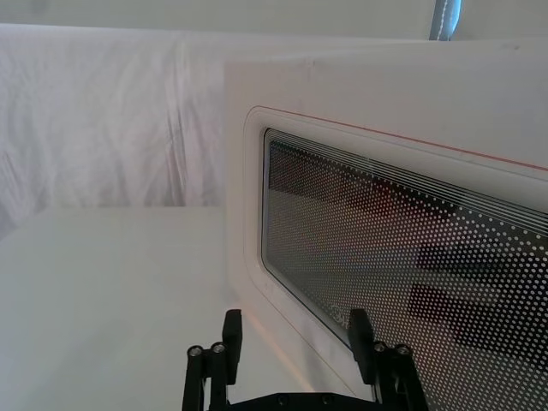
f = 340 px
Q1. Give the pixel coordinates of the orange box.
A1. No orange box in view, so I can't say.

Q2. please estimate depth for the spot at pixel x=128, y=84
Tell me briefly.
A2. It's about 23.9 in away.

Q3. please estimate depth for the spot at pixel x=80, y=243
Tell me briefly.
A3. Estimated at 19.5 in.

